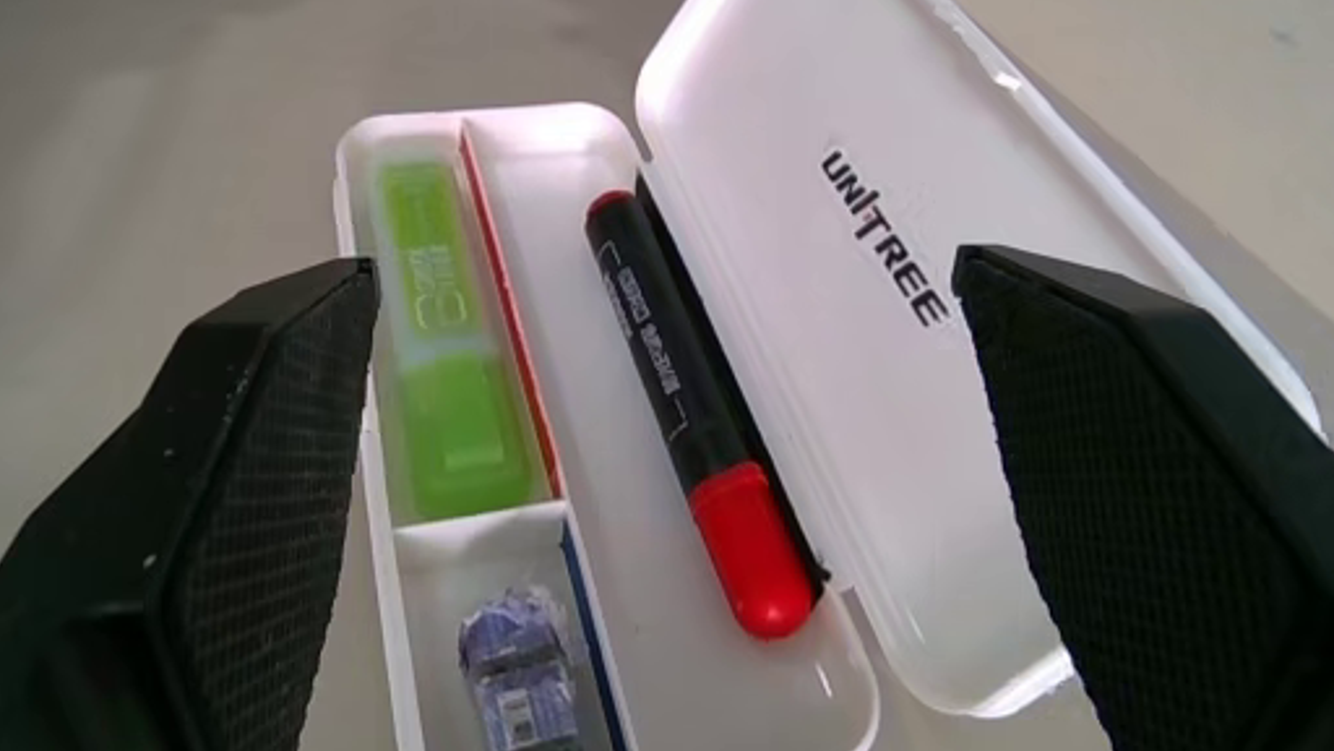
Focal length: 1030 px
The picture puts the highlighter @ 441,358 at a depth of 241mm.
The camera sees the red marker @ 681,384 at a depth of 237mm.
The width across the red marker @ 681,384 works out to 16mm.
